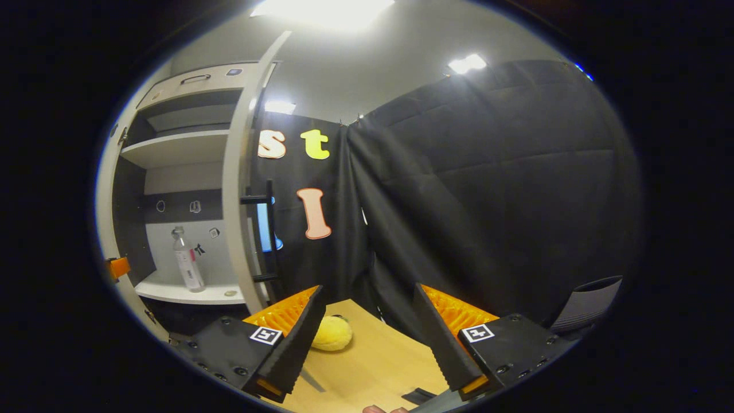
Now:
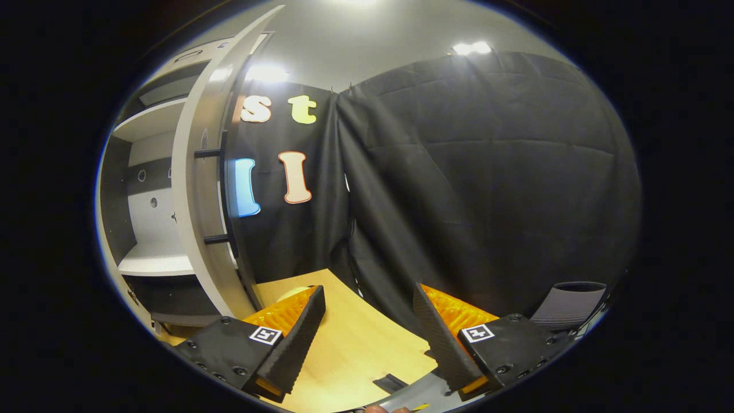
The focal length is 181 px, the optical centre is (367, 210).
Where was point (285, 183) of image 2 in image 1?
[305, 220]
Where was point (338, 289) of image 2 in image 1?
[362, 317]
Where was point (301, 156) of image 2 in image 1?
[319, 192]
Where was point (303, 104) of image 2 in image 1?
[315, 138]
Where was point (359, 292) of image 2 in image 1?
[381, 319]
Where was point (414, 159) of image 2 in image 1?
[428, 188]
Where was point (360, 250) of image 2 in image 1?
[382, 280]
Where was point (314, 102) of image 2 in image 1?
[326, 136]
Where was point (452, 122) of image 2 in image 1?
[460, 148]
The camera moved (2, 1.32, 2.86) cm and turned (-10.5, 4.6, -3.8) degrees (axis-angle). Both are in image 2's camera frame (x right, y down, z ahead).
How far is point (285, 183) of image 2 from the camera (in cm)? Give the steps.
Same point in image 1: (305, 220)
Lens distortion: too large to triangulate
Depth by eye ≈ 83.6 cm
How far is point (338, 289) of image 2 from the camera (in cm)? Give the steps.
Same point in image 1: (362, 317)
Lens distortion: too large to triangulate
Depth by eye ≈ 73.8 cm
